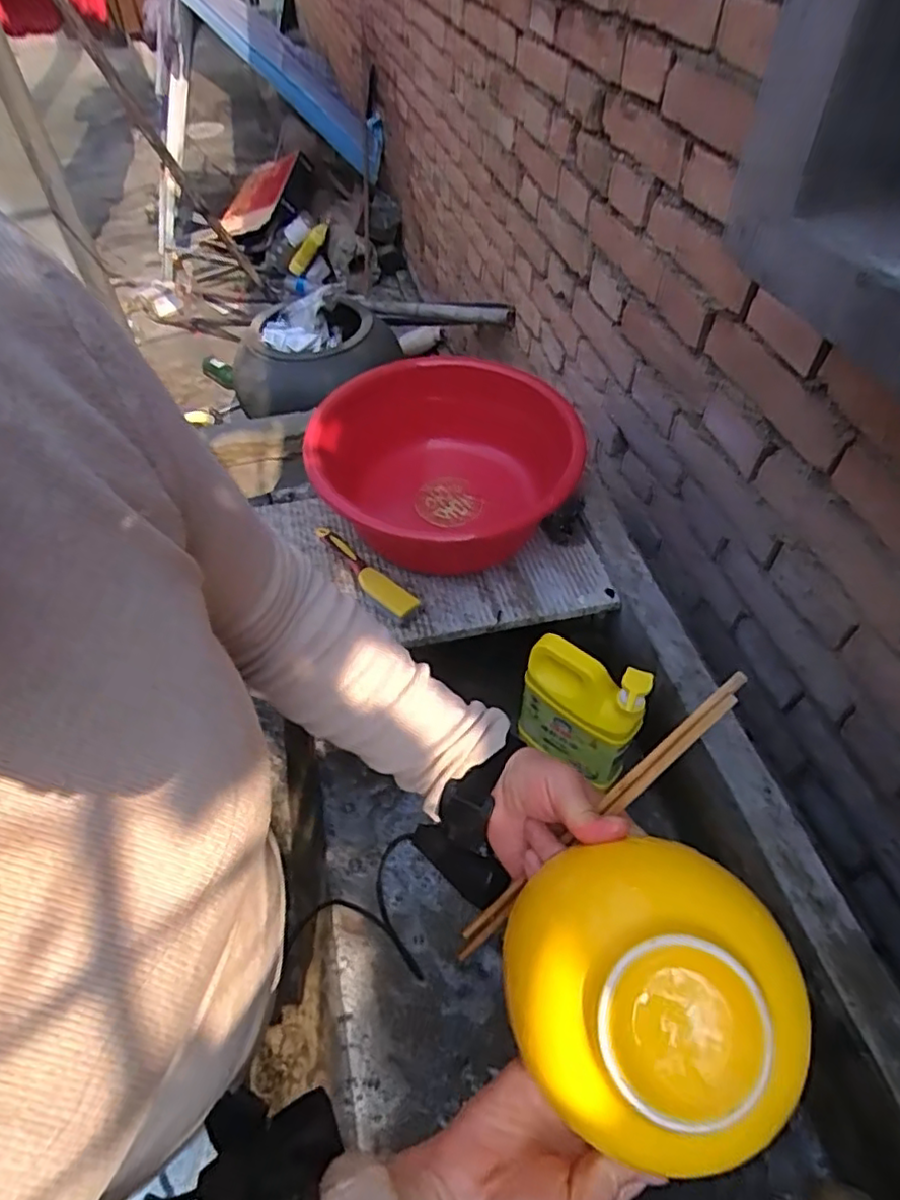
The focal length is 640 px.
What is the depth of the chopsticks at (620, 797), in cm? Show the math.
Edges: (462, 947), (746, 677)
Actual span: about 24.1 cm
Span in pixels = sqrt((746 - 462)^2 + (947 - 677)^2) = 392 px
Distance from the camera = focal length * actual span / span in pixels = 640 * 24.1 / 392 = 39.3 cm
